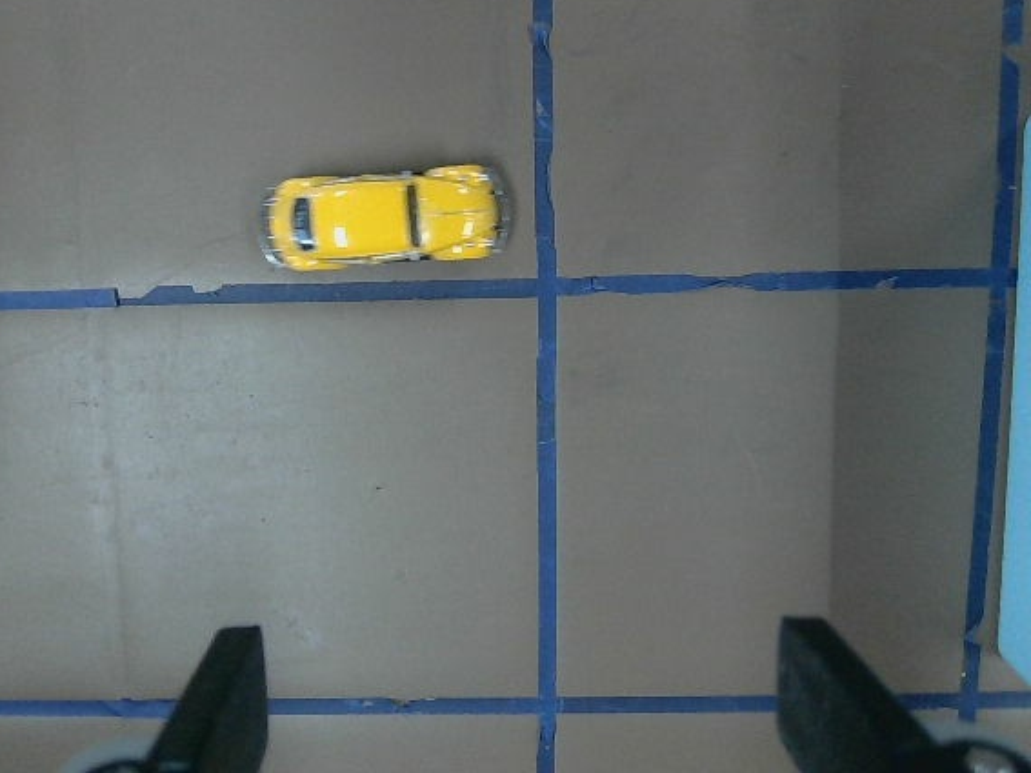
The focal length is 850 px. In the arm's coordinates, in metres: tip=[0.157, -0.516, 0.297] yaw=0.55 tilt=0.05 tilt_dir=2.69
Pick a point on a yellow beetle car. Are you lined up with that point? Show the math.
Yellow beetle car: pixel (442, 213)
Going straight down, the gripper lands at: (492, 405)
Offset right in the image ≈ -0.024 m
Offset up in the image ≈ 0.103 m
Image right, in the arm's axes = (cos(yaw), sin(yaw)) = (cos(0.55), sin(0.55)) = (0.853, 0.523)
Image up, in the arm's axes = (-sin(yaw), cos(yaw)) = (-0.523, 0.853)
Move = offset right * image right + offset up * image up = -0.024 * (0.853, 0.523) + 0.103 * (-0.523, 0.853) = (-0.074, 0.075) m
New position = tip + move = (0.157, -0.516) + (-0.074, 0.075) = (0.083, -0.441) m
Length of the move = sqrt((-0.074)^2 + 0.075^2) = 0.105 m
Lined up (within 0.02 m)? 0.105 >= 0.02, so no
